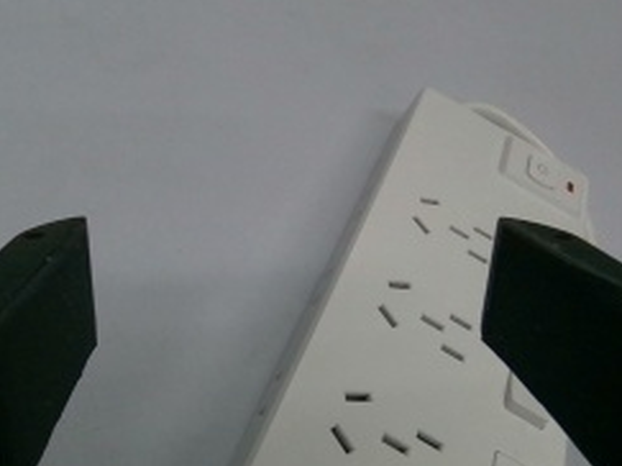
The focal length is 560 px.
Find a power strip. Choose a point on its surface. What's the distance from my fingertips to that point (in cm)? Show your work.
Where the fingertips would meet: at (300, 285), depth ≈ 11.4 cm
Power strip: at (403, 451), depth ≈ 15.2 cm
Ahead = object depth - fingertip depth = 15.2 - 11.4 = 3.8 cm
Right of the fingertips ≈ 3.1 cm
Down from the fingertips ≈ 4.8 cm
Total distance = sqrt(ahead^2 + right^2 + down^2) = sqrt(3.8^2 + 3.1^2 + 4.8^2) = 6.9 cm
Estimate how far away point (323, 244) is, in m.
0.218
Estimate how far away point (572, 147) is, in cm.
30.3
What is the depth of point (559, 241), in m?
0.091
